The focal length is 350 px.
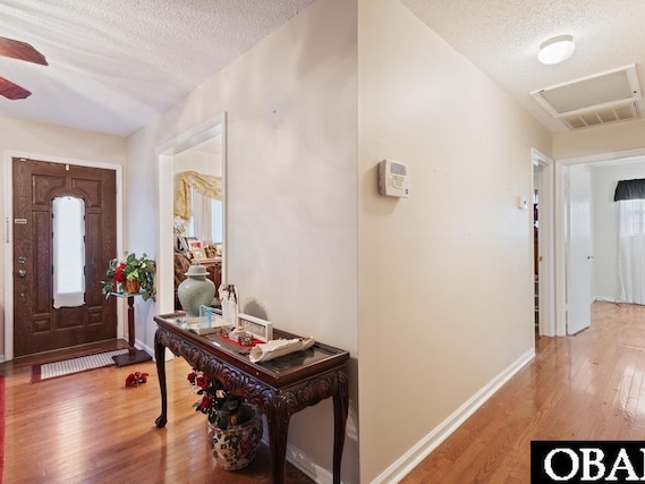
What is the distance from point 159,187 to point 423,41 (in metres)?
2.66

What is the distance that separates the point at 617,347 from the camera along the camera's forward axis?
12.6ft

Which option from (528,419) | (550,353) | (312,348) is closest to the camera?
(312,348)

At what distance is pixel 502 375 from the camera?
291 cm

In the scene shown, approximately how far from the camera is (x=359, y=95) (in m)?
1.63

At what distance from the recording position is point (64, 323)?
3.80 m

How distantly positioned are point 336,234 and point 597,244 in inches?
287

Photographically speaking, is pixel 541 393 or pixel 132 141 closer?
pixel 541 393

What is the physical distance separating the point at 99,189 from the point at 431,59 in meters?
3.79

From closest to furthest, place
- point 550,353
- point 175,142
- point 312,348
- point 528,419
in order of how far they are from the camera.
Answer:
point 312,348, point 528,419, point 175,142, point 550,353

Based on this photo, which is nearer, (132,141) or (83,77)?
(83,77)

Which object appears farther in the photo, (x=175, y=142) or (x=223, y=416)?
(x=175, y=142)

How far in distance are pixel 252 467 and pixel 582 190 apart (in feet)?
16.2

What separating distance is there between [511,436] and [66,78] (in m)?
3.97

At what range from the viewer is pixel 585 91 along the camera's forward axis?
3.07m

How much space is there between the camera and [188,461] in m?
1.92

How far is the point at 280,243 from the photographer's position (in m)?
2.02

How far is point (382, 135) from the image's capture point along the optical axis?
177 cm

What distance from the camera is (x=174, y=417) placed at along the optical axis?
2.38 metres

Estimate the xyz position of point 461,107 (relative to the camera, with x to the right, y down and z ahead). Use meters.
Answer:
(0.96, -0.93, 2.44)

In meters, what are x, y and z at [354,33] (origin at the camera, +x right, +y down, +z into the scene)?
(0.14, -0.96, 1.62)

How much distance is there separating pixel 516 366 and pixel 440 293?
62.4 inches

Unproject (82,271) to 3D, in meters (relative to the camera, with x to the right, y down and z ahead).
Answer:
(-2.75, 0.34, 3.92)
